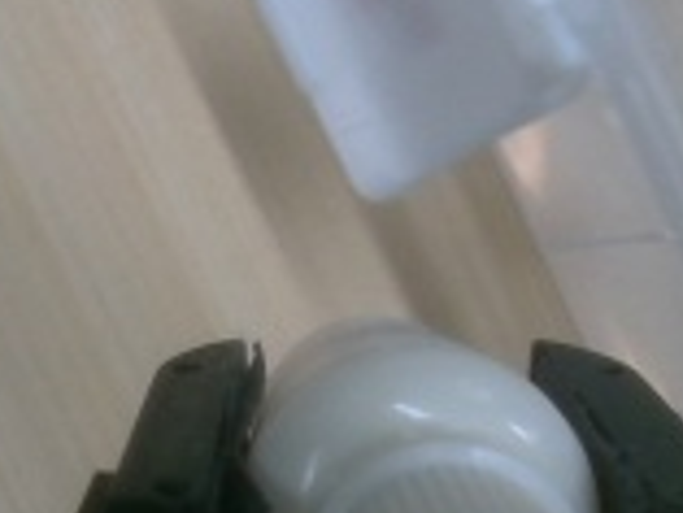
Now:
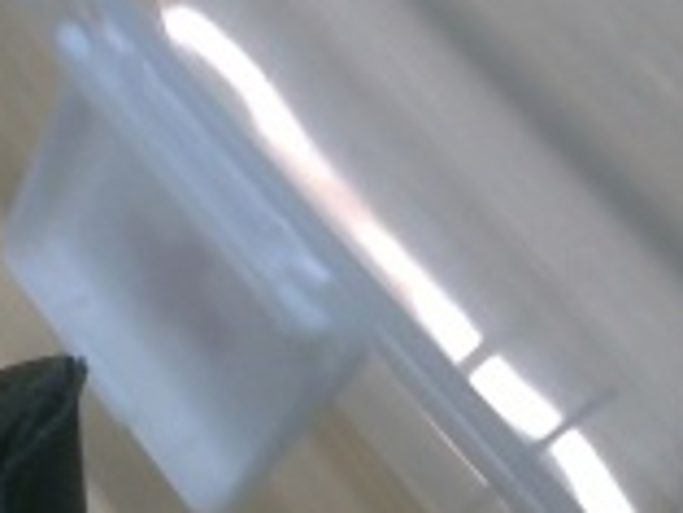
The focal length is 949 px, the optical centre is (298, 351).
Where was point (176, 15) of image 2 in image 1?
out of view
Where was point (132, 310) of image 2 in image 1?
out of view
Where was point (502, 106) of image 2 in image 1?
out of view
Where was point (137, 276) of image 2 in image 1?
out of view
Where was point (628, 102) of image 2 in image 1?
out of view
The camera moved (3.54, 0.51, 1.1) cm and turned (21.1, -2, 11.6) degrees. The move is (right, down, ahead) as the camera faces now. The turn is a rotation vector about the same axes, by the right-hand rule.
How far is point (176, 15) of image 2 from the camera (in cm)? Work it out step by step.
Same point in image 1: out of view, so can't triangulate
Depth ≈ 25.8 cm
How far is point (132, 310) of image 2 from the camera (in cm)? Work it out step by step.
Same point in image 1: out of view, so can't triangulate
Depth ≈ 16.8 cm
